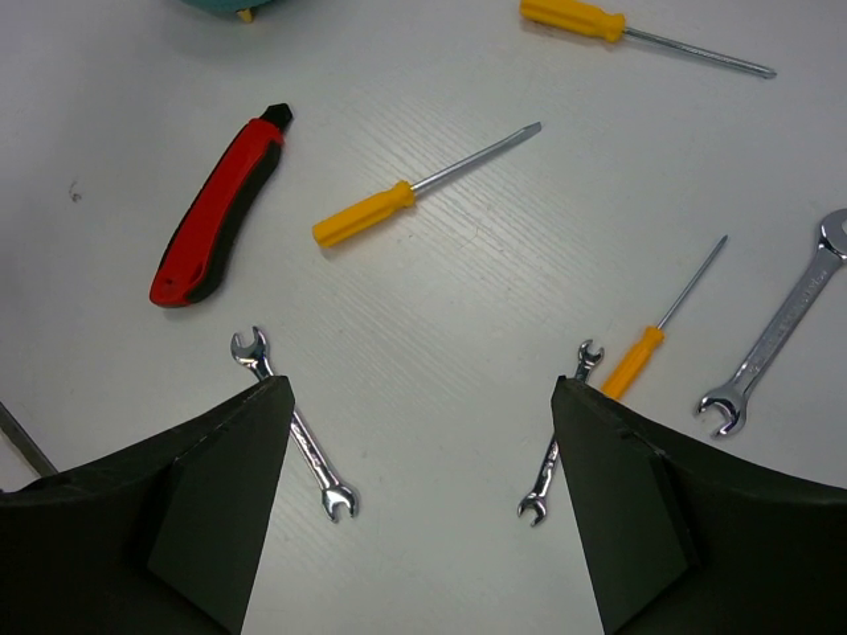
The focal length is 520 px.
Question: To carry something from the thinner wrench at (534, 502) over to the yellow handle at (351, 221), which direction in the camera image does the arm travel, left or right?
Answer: left

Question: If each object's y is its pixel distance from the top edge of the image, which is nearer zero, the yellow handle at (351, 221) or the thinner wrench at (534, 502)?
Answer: the yellow handle

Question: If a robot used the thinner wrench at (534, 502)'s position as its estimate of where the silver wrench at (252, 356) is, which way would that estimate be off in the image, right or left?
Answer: right

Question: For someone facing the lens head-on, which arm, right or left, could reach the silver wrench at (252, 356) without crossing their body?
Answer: right

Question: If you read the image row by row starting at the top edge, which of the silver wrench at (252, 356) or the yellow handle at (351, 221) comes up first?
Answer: the yellow handle

